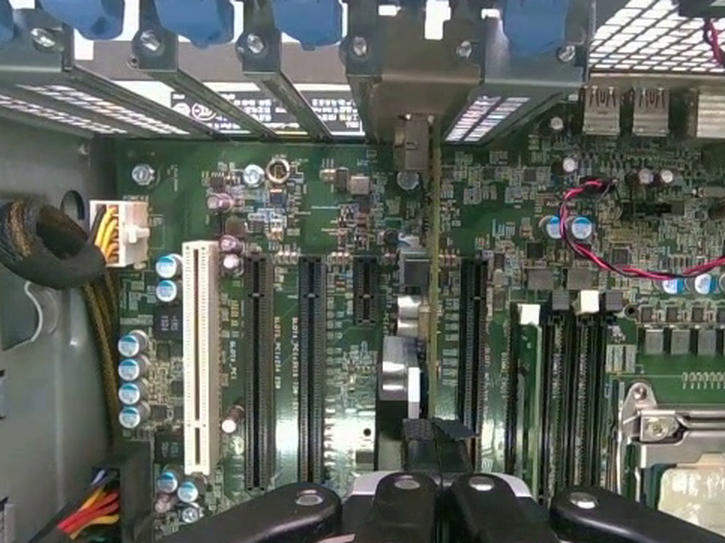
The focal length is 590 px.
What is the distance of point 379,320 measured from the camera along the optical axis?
8.99 inches

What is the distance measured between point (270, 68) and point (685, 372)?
19.7 cm

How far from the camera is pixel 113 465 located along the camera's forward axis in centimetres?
22.0

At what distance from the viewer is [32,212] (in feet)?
0.57

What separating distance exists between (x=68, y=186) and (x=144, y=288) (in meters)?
0.05

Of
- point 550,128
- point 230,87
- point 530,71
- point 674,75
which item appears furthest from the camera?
point 550,128

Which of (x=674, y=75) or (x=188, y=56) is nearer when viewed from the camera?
(x=188, y=56)

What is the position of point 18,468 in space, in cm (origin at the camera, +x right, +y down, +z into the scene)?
(-10.5, 6.0, 18.9)

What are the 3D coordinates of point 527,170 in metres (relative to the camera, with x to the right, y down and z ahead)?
(0.063, -0.039, 0.221)

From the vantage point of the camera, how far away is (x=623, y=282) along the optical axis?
0.731 ft

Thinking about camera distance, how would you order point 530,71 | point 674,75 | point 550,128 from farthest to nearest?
point 550,128, point 674,75, point 530,71

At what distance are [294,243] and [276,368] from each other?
49 millimetres

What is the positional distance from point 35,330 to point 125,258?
0.04 metres

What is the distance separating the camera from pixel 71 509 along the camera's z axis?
7.94 inches

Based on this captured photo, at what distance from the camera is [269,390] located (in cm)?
23.2

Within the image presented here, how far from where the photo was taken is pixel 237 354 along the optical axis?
0.23m

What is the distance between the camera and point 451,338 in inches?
8.94

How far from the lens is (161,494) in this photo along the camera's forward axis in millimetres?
233

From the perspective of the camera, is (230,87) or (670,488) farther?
(670,488)

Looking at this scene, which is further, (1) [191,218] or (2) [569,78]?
(1) [191,218]

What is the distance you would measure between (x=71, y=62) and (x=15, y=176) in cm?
7.9

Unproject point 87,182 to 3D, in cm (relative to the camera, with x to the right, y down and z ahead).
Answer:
(-10.0, -3.3, 22.0)

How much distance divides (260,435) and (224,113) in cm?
12.4
